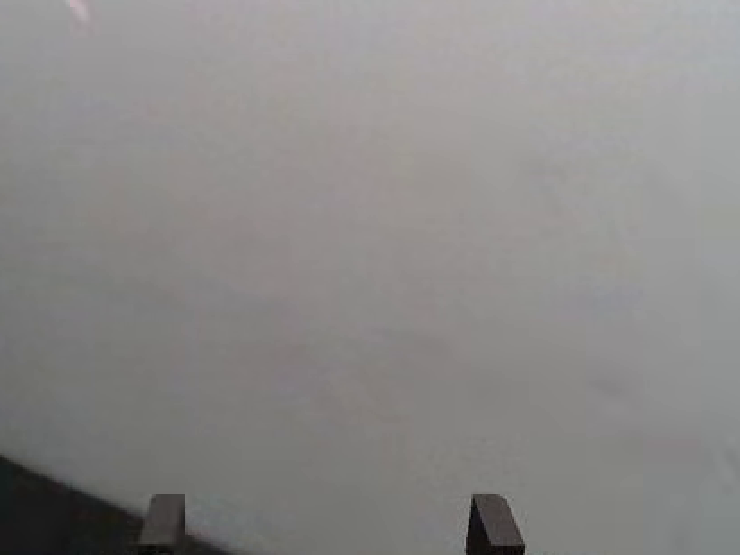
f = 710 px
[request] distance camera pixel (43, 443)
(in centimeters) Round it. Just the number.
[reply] 54
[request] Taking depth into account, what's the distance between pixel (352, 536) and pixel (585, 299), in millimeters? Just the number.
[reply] 213
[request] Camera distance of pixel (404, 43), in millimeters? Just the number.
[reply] 368
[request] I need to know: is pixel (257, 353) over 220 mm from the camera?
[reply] Yes.
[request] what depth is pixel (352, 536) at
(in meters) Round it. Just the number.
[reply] 0.45
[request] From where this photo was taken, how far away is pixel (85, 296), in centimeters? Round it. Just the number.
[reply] 49
